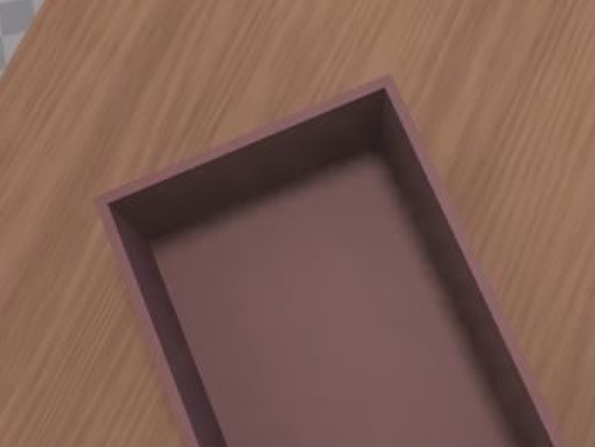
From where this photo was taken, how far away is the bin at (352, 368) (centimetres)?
32.0 cm
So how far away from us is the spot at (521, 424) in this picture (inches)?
11.6 in
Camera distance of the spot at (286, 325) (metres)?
0.324 m
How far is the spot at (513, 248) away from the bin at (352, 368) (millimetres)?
68 mm
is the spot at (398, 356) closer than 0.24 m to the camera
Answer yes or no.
No
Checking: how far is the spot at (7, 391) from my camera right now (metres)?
0.329 m
